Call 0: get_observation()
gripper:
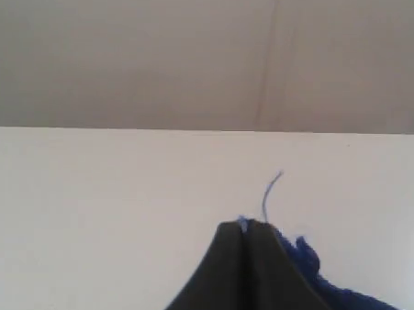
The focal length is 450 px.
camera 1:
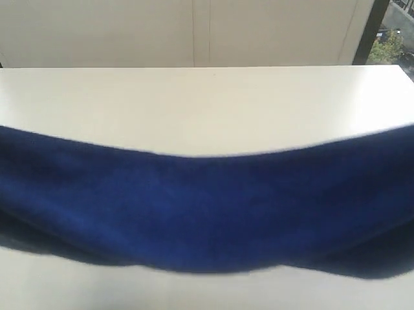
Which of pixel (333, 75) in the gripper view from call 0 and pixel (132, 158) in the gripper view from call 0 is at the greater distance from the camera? pixel (333, 75) in the gripper view from call 0
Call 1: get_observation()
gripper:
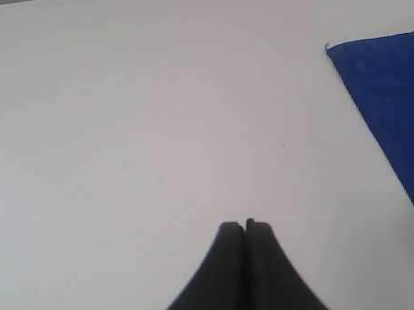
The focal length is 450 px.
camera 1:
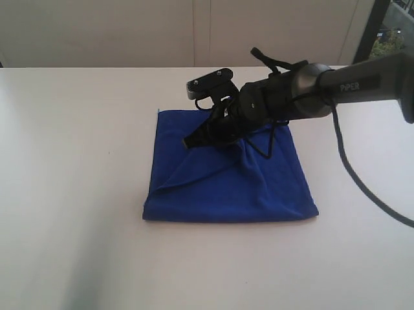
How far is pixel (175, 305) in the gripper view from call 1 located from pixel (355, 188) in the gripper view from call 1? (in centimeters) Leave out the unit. 34.3
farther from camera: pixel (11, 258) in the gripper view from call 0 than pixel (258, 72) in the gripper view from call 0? nope
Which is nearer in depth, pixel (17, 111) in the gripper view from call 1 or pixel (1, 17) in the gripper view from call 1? pixel (17, 111) in the gripper view from call 1
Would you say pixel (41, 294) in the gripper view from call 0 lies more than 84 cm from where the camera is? nope
